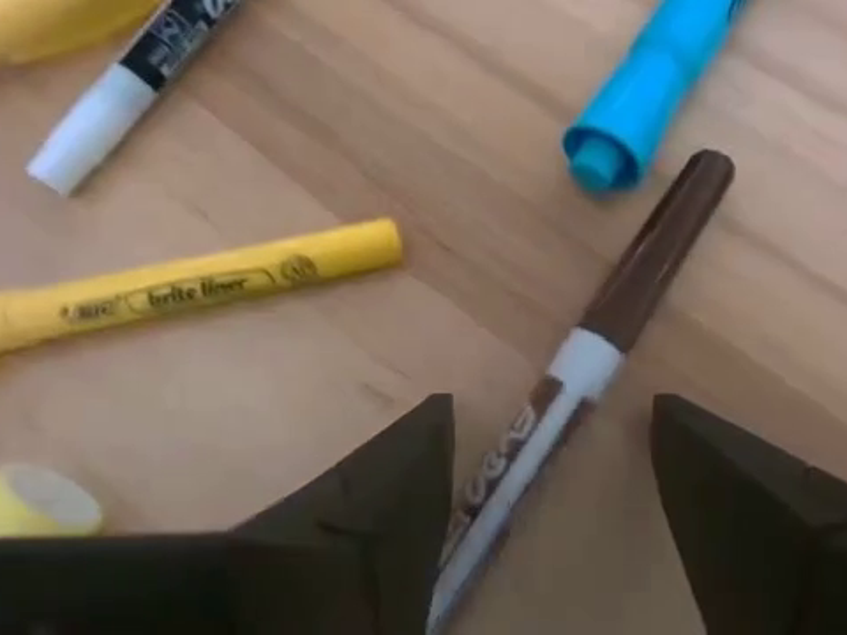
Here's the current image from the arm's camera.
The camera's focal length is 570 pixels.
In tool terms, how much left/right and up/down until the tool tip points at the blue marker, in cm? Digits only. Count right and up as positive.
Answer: 2.0, 6.1
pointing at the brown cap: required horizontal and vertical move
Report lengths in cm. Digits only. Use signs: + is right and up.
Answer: 2.0, 3.0
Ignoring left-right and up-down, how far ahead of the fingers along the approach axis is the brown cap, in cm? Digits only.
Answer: 1.3
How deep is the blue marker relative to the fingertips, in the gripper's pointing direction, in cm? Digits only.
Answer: 2.8
